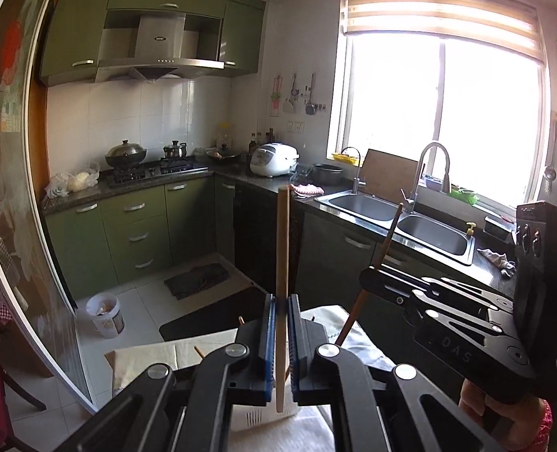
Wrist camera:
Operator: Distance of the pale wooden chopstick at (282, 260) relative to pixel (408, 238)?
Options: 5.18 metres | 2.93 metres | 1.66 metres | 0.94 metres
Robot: 0.94 metres
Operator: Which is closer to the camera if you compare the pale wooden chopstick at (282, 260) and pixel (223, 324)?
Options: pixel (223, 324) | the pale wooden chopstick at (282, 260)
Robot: the pale wooden chopstick at (282, 260)
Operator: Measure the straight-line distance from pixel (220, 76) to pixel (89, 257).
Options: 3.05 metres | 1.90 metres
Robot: 1.90 metres
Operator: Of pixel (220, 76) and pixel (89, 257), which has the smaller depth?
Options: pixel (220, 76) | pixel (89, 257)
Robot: pixel (89, 257)
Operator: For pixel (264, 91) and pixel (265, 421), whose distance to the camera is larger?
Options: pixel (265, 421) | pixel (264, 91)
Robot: pixel (264, 91)
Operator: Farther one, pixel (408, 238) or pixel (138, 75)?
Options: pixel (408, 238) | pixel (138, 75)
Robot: pixel (138, 75)
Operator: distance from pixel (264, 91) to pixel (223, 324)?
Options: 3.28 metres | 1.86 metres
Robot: 1.86 metres
